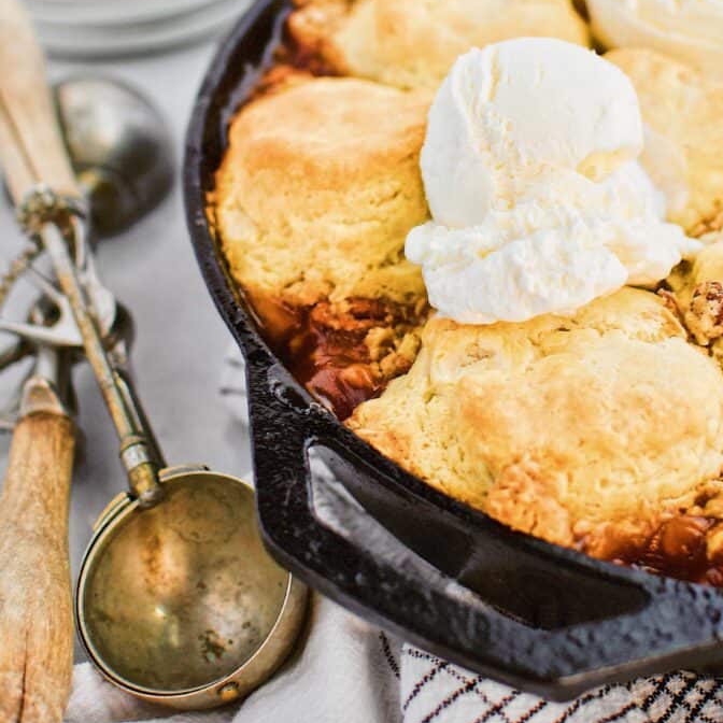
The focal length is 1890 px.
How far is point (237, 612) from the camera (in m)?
0.417
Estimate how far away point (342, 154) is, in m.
0.429
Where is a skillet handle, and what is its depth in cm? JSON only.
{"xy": [487, 551], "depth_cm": 37.1}
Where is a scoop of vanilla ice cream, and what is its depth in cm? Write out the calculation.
Pixel: (536, 186)
Opposite edges: (533, 315), (536, 39)
Size in pixels = sqrt((536 - 533)**2 + (315 - 39)**2) = 276 px
Actual size ~ 6.0 cm
Distance = focal length * actual size / size in pixels = 1890 * 6.0 / 276 = 41.1 cm
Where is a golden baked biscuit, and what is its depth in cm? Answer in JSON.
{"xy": [558, 415], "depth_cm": 38.4}
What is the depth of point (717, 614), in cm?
35.5
